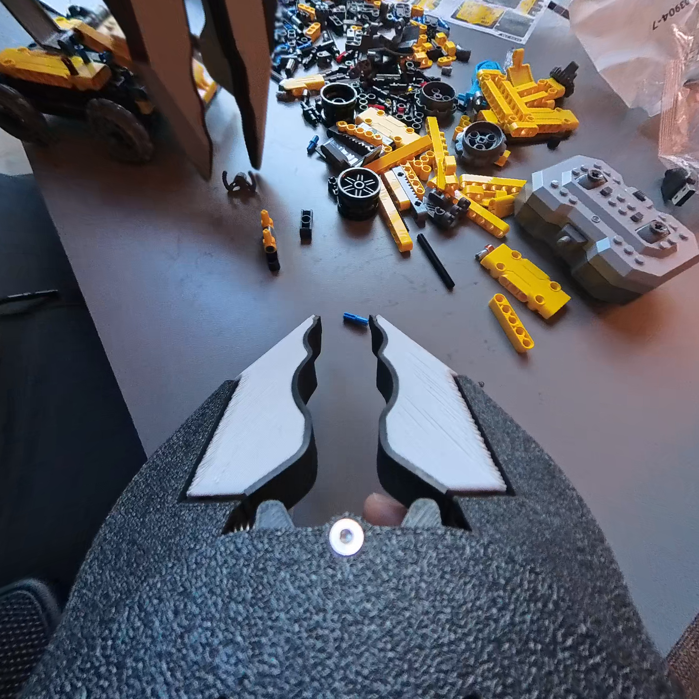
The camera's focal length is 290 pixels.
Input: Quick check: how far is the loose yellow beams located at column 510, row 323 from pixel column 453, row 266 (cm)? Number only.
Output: 5.5
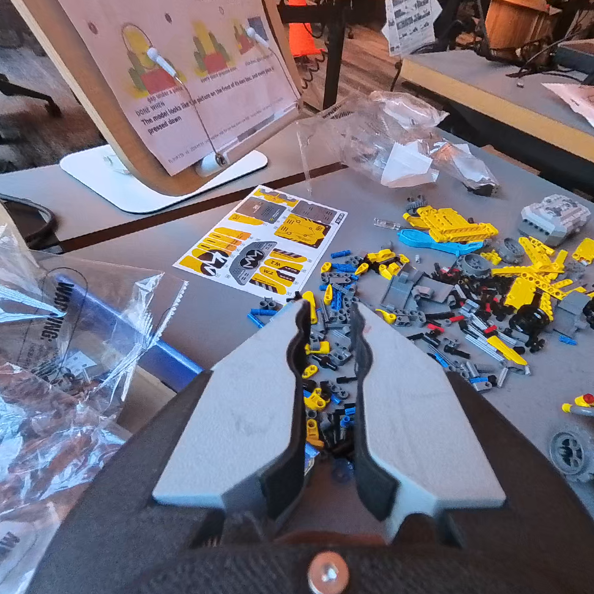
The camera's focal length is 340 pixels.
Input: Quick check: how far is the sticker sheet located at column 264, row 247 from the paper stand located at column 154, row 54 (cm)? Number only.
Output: 18.2
